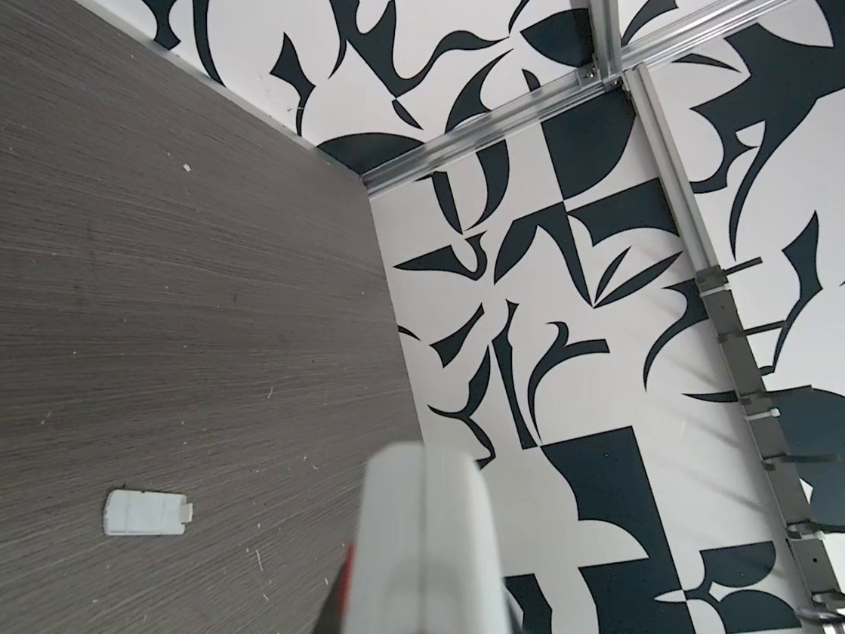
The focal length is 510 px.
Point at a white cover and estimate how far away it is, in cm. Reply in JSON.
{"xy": [146, 512], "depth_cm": 33.9}
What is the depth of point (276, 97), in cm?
64.4
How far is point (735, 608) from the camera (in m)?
0.656
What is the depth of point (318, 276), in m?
0.633
